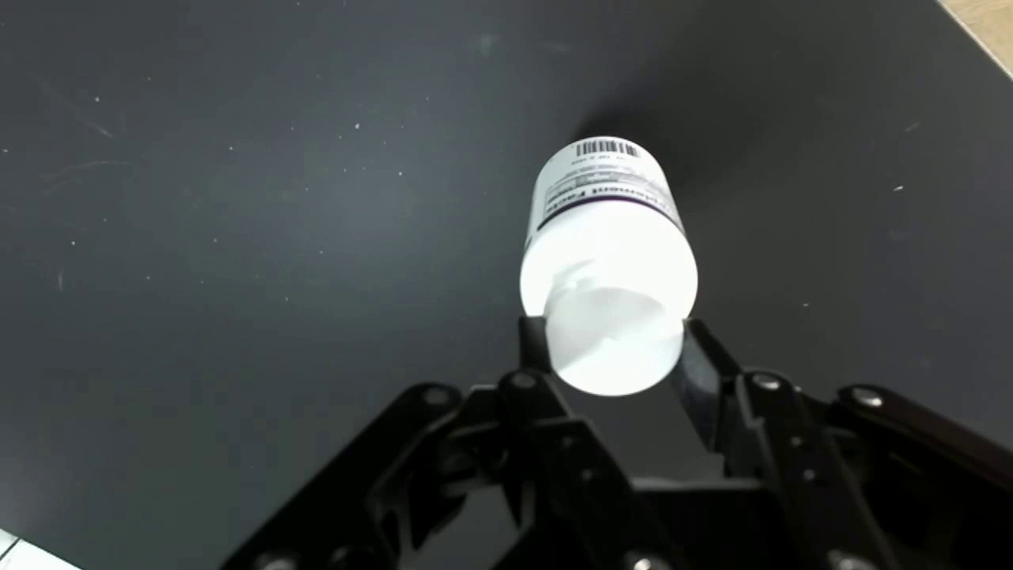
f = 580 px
Quick one: depth of the white bottle (meters)? Round it. Answer: Around 0.16 meters
Edge to edge, how wide is the white bottle (meters)? Round it. Answer: Around 0.05 meters
